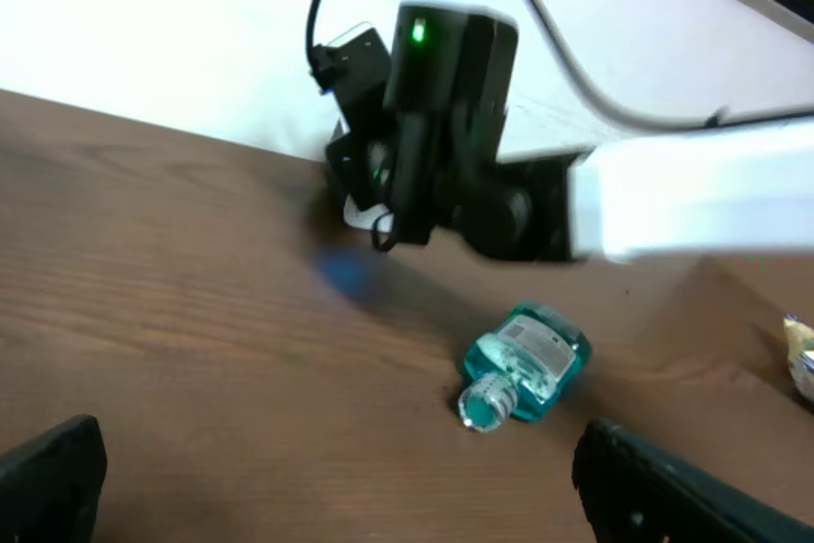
To line up with the bottle at (x=525, y=359), the gripper must shift right.
For the fingertips to be even with the bottle at (x=525, y=359), the arm must advance 23 cm.
